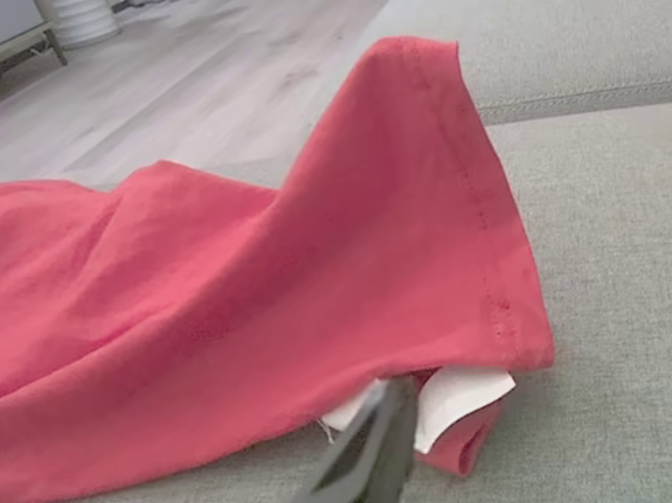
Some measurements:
Operator: Given the spot at pixel [456, 10] and the spot at pixel [47, 51], return the one closer to the camera.
Robot: The spot at pixel [456, 10].
Operator: Distance of the spot at pixel [277, 312] from the lens (centimeters)?
Robot: 23.0 cm.
Operator: Is the spot at pixel [342, 127] or the spot at pixel [4, 279] the nearer one?
Robot: The spot at pixel [342, 127].
Operator: Need depth of the spot at pixel [564, 301] from the camera. Give it in centimeters.
Robot: 24.5 cm.
